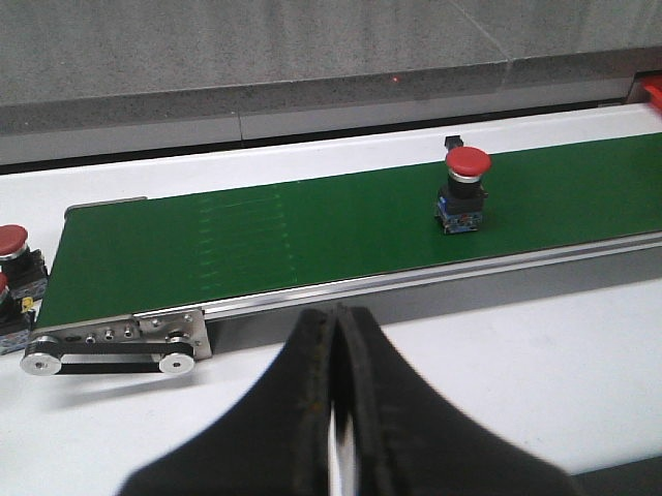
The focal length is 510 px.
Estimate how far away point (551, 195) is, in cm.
50.1
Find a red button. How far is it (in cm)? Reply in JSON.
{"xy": [468, 160], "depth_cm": 42.7}
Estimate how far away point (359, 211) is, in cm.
49.3
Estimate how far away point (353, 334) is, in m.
0.104
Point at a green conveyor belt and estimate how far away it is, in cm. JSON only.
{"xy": [143, 255], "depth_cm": 45.4}
